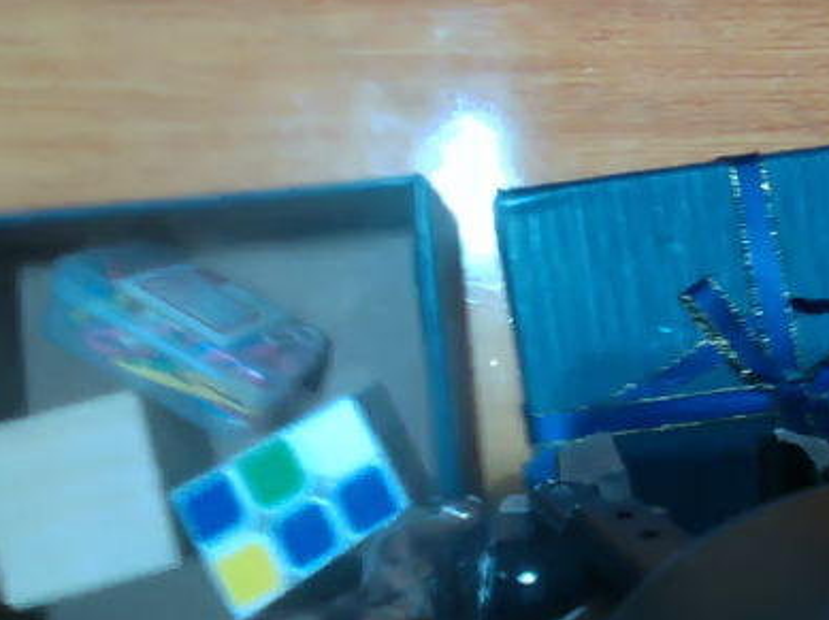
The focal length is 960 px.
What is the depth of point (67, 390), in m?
0.320
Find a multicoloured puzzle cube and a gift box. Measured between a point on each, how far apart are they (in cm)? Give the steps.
Multicoloured puzzle cube: at (286, 506), depth ≈ 26.1 cm
Gift box: at (755, 292), depth ≈ 28.7 cm
Gap across the image ≈ 14.5 cm
Depth gap = 28.7 - 26.1 = 2.6 cm
Straight-line distance = √(gap across the image² + depth gap²) = √(14.5² + 2.6²) = 14.7 cm
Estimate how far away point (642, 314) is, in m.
0.290
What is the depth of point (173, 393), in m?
0.271
